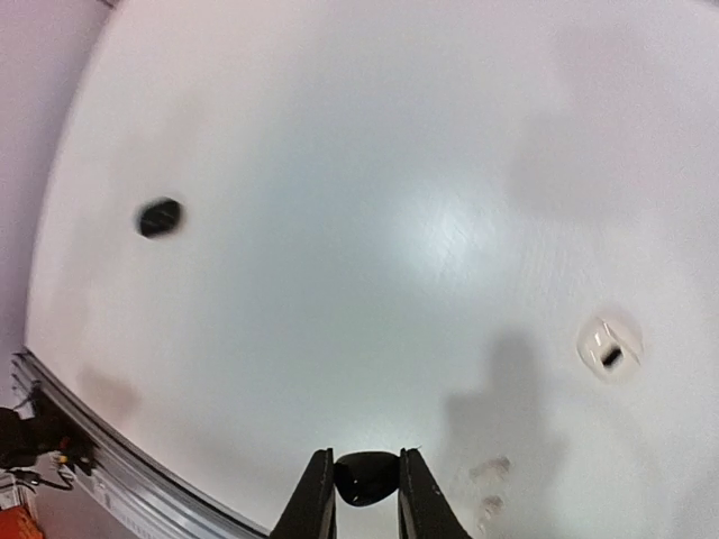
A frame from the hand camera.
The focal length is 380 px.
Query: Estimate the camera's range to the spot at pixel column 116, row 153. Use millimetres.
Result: roughly 491 mm
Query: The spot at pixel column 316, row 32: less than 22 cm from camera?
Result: no
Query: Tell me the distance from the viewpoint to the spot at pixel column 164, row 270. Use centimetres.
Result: roughly 43.0 cm
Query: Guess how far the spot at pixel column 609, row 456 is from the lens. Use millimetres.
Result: roughly 263 mm
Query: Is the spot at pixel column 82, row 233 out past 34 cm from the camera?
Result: yes
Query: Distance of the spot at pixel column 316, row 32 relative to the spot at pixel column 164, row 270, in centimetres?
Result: roughly 34.2 cm
